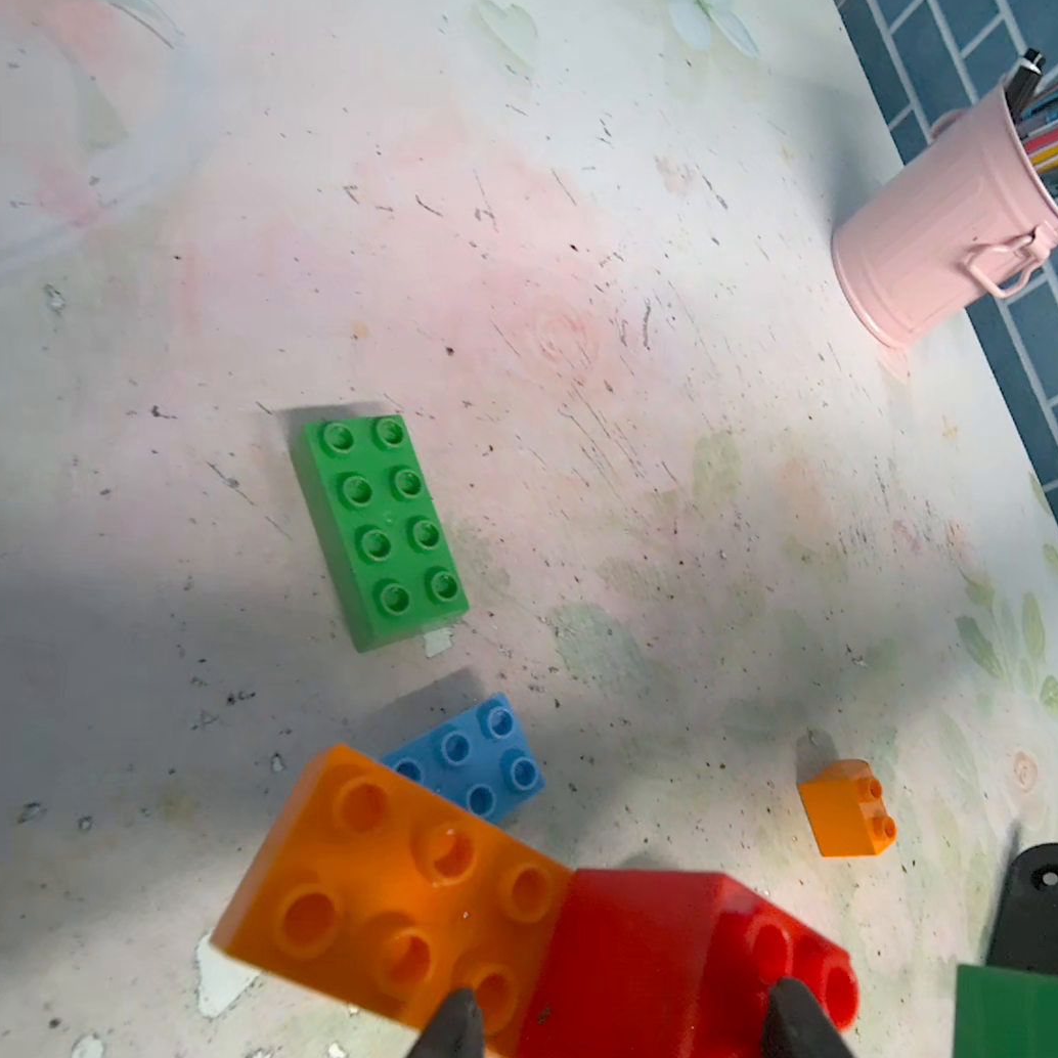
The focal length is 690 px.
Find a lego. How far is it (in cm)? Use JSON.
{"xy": [402, 594], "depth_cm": 20.3}
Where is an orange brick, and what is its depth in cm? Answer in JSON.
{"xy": [395, 901], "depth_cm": 10.4}
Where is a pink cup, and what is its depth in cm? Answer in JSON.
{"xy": [962, 223], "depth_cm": 39.7}
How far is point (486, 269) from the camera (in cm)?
28.0
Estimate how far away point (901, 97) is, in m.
0.623
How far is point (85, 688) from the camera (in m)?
0.172
